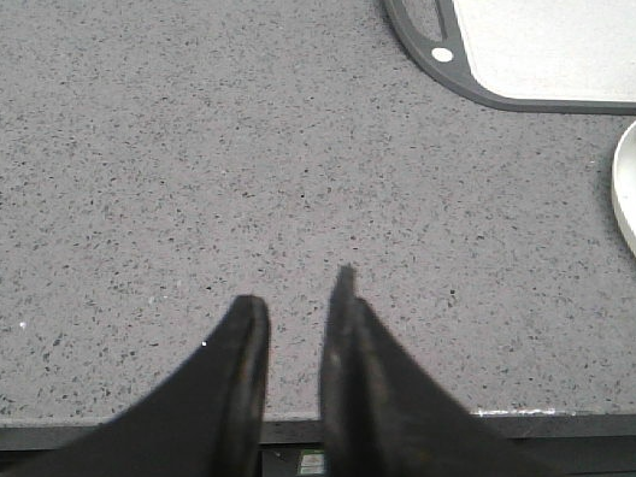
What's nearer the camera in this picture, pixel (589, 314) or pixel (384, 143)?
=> pixel (589, 314)
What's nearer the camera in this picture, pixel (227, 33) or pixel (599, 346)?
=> pixel (599, 346)
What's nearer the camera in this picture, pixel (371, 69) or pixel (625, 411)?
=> pixel (625, 411)
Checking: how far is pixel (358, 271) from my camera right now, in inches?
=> 12.5
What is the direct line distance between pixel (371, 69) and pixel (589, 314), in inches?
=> 8.4
